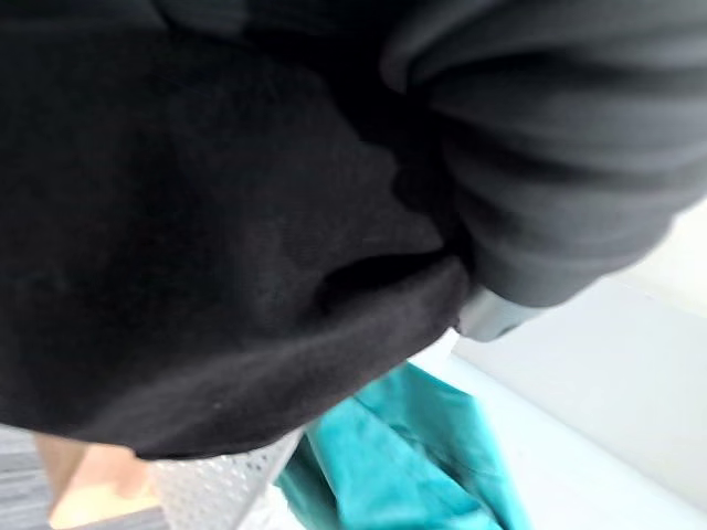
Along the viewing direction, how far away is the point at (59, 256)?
The depth is 3.3 inches.
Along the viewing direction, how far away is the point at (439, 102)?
The depth is 2.7 inches.
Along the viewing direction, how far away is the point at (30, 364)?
The depth is 2.9 inches.
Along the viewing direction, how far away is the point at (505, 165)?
The depth is 2.7 inches.
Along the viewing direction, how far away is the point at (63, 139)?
The depth is 2.9 inches.
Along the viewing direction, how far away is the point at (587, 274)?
The depth is 3.2 inches.
